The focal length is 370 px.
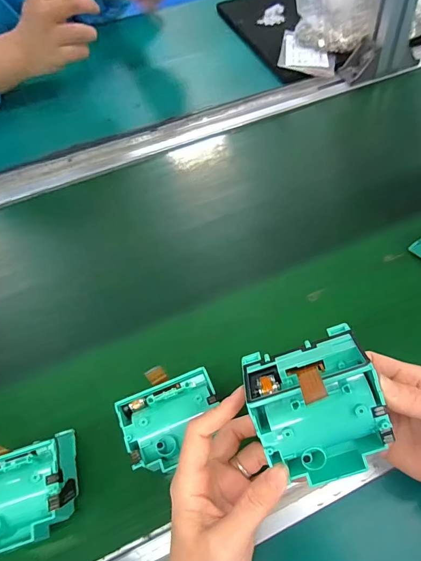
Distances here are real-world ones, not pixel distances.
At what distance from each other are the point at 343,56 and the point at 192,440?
59.4 cm

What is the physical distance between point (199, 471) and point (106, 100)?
0.556m

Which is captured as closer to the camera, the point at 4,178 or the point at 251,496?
the point at 251,496

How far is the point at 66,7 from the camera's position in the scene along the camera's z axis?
1.702 feet

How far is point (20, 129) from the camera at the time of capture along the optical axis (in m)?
0.594

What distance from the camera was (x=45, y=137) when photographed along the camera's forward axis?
1.900ft

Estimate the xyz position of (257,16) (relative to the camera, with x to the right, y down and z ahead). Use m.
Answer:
(0.085, -0.409, 0.668)

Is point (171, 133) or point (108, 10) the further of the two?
point (108, 10)

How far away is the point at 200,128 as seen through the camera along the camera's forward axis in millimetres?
536

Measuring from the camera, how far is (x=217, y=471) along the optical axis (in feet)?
0.726

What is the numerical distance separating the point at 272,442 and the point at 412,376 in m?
0.103

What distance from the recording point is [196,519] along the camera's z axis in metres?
0.191

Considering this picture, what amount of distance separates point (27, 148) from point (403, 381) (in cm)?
55.3

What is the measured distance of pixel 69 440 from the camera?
29.9 centimetres

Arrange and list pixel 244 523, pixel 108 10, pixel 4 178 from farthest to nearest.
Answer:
pixel 108 10
pixel 4 178
pixel 244 523

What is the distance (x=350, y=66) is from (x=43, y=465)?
24.29 inches

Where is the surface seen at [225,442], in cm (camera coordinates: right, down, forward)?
(1.1, 11.0, 23.3)

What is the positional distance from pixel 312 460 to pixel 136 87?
0.581 meters

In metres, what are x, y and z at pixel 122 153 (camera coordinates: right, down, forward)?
(-0.104, -0.150, 0.523)

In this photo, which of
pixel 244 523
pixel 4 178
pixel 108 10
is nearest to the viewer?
pixel 244 523

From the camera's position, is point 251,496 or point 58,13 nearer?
point 251,496

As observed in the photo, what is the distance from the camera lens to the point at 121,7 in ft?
2.347

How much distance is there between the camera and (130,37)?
69.5 cm
